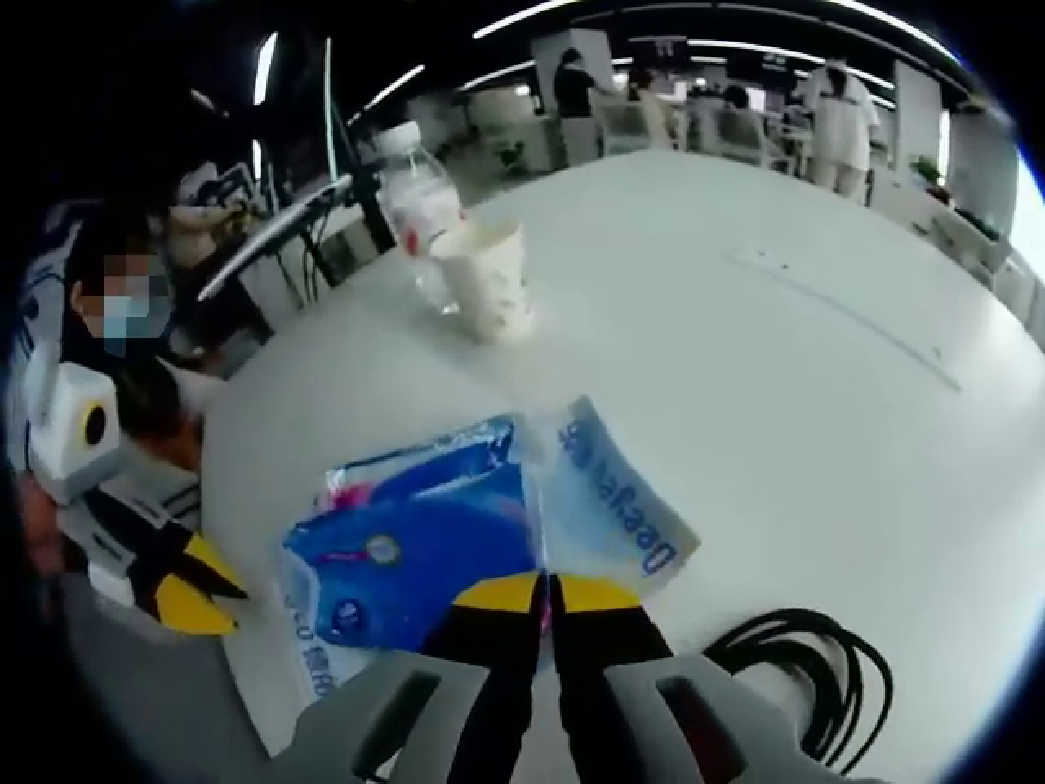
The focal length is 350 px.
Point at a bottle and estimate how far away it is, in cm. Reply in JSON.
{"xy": [418, 195], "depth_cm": 21.5}
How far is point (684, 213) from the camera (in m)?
0.376
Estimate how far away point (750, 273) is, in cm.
26.7
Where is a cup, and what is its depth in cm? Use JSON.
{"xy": [480, 260], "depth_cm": 19.8}
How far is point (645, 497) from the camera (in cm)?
13.2
